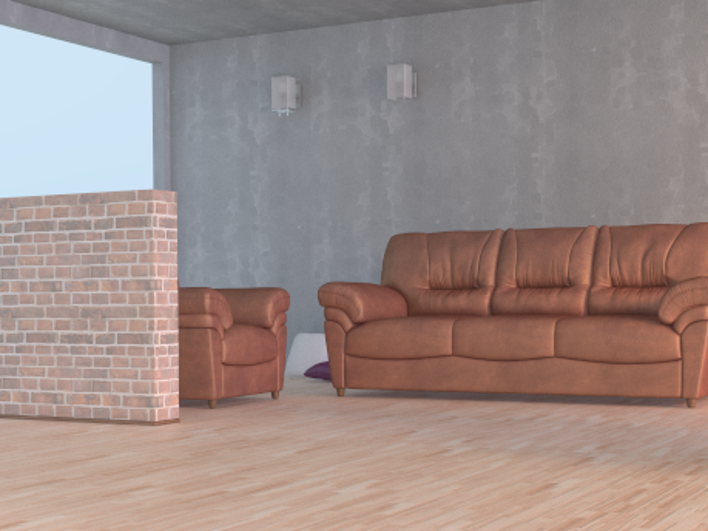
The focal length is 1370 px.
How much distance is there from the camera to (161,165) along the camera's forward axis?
1025 cm

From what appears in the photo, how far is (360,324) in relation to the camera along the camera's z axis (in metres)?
7.77

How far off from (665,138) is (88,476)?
546 centimetres

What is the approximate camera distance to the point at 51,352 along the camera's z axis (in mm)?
6292

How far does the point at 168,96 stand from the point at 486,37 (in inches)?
98.1

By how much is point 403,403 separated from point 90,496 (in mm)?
3570

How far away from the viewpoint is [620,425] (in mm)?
6090

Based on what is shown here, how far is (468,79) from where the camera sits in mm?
9351

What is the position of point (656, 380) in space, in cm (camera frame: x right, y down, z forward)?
(151, 58, 704)

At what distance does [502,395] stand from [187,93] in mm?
3785

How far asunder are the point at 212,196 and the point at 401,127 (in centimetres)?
157

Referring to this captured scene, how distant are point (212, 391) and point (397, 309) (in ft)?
5.29

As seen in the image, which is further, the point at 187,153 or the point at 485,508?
the point at 187,153

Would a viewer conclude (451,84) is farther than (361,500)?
Yes

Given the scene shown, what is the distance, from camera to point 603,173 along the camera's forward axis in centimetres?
895

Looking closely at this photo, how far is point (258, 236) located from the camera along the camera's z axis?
1000 cm

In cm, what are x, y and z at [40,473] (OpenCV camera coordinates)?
(-103, 68, 439)

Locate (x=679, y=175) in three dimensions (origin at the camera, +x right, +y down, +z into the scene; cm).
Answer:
(199, -55, 876)

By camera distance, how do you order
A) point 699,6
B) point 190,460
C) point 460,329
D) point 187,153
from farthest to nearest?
point 187,153
point 699,6
point 460,329
point 190,460

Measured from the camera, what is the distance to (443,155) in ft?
30.9

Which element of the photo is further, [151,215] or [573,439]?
[151,215]

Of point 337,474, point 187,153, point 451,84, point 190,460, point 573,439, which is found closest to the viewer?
point 337,474

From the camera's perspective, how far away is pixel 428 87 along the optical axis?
947 centimetres
